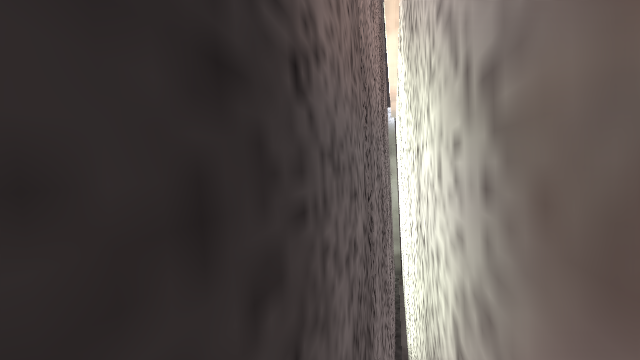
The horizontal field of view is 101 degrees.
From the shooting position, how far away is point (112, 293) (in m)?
0.066

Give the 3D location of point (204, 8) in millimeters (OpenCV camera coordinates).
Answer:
(-45, -67, 103)

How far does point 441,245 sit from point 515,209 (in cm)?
22.5

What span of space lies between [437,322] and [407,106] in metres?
0.703

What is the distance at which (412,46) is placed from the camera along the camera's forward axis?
23.93 inches

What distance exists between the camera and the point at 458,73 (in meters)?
0.207

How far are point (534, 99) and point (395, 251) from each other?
4593 millimetres

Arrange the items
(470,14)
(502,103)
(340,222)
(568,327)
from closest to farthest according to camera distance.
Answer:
(568,327), (502,103), (470,14), (340,222)

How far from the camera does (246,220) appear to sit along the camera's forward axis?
12.6 centimetres

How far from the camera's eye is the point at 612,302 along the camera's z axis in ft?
0.218

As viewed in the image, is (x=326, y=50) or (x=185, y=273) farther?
(x=326, y=50)

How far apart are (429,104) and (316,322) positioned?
0.315m

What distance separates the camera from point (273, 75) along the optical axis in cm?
16.2

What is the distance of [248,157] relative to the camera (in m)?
0.130

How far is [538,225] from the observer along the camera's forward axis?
0.327 feet

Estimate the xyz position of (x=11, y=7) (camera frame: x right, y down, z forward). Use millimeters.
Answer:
(-59, -33, 50)

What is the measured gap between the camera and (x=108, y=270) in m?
0.065

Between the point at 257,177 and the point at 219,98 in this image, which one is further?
the point at 257,177

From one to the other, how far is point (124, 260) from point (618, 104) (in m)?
0.127

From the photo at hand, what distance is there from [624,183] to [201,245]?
12.1cm

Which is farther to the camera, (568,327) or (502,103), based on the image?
(502,103)

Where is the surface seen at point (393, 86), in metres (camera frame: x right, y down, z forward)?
(0.635, -0.808, 2.284)

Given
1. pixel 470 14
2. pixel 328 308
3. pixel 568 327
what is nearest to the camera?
pixel 568 327
